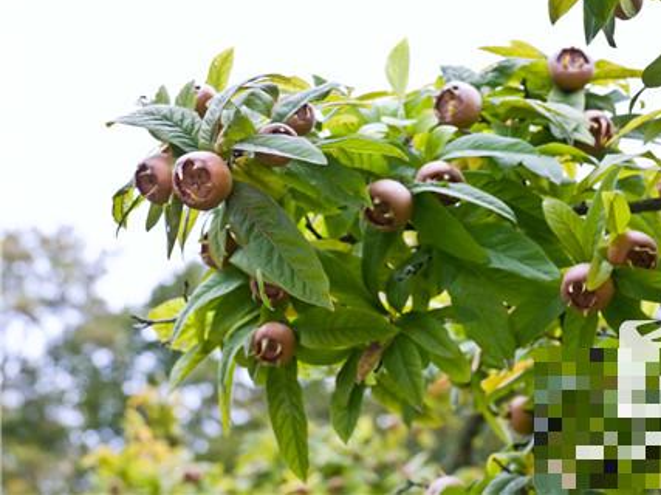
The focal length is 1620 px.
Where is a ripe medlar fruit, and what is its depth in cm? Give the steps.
Location: (202, 180)
Endpoints: (177, 161), (225, 198)
Apparent size = sqrt((225 - 177)^2 + (198 - 161)^2) = 61 px
Actual size: about 4.0 cm
Depth = focal length * actual size / apparent size = 1620 * 4.0 / 61 = 106.2 cm
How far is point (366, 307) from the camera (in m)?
1.231
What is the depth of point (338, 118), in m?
1.276
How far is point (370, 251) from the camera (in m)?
1.222
